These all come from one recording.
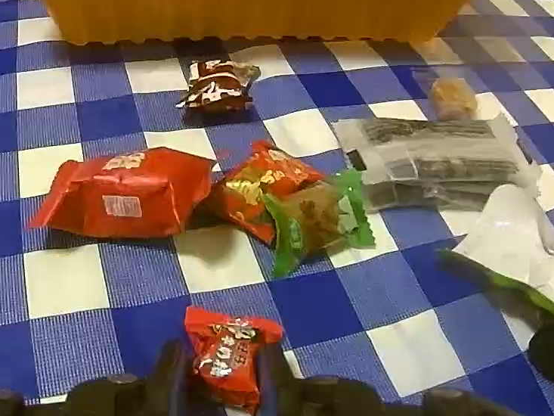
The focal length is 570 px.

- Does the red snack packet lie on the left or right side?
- Left
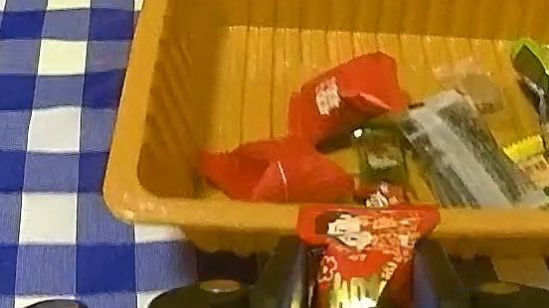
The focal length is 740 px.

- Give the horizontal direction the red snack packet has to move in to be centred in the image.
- Left
